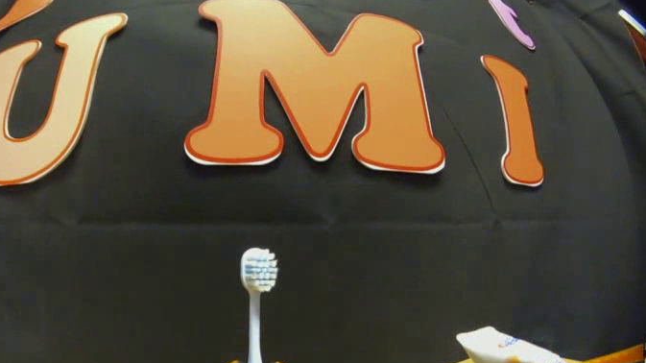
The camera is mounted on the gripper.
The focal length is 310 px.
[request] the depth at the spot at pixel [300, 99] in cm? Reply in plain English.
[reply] The spot at pixel [300, 99] has a depth from the camera of 16.3 cm.
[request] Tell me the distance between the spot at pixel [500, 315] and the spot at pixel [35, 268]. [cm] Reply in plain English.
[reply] The real-world distance between the spot at pixel [500, 315] and the spot at pixel [35, 268] is approximately 32.5 cm.
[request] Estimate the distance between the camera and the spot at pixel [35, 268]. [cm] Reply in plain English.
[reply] The depth at the spot at pixel [35, 268] is 10.1 cm.
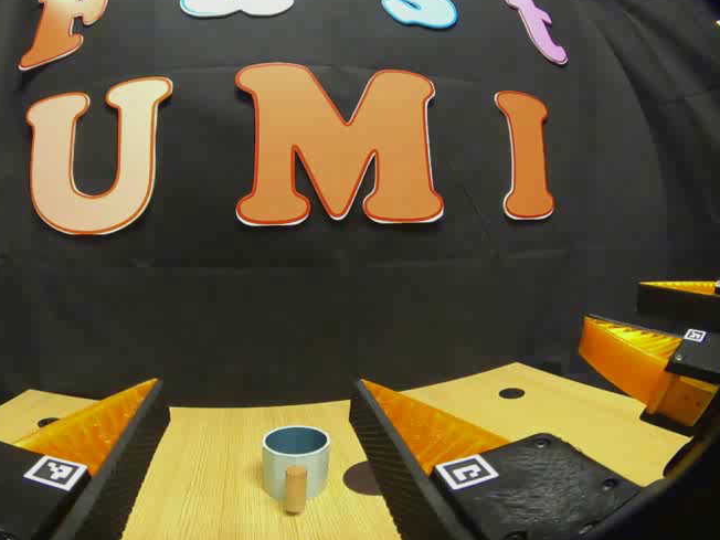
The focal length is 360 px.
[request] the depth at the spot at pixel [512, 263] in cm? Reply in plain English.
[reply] The spot at pixel [512, 263] has a depth from the camera of 60.2 cm.
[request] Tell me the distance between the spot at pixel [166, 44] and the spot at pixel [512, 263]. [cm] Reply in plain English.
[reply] The real-world distance between the spot at pixel [166, 44] and the spot at pixel [512, 263] is approximately 73.1 cm.
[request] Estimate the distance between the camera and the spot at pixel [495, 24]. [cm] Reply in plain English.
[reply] The depth at the spot at pixel [495, 24] is 54.7 cm.
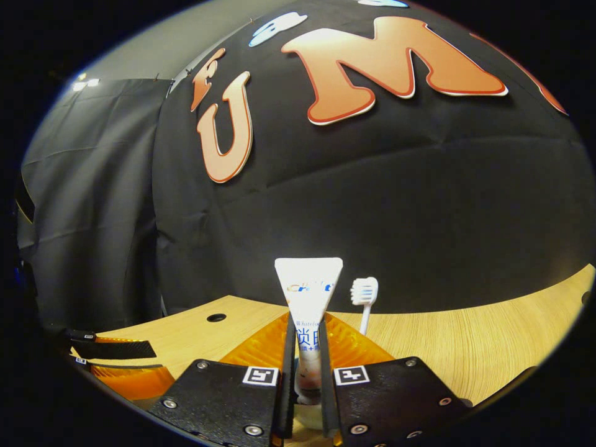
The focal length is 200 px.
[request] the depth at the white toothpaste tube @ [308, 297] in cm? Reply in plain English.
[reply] The white toothpaste tube @ [308, 297] has a depth from the camera of 13.6 cm.
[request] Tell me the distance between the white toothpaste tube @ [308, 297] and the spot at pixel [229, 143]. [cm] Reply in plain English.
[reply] The real-world distance between the white toothpaste tube @ [308, 297] and the spot at pixel [229, 143] is approximately 44.2 cm.
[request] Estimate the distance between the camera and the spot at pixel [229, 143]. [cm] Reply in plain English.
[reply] The depth at the spot at pixel [229, 143] is 43.1 cm.
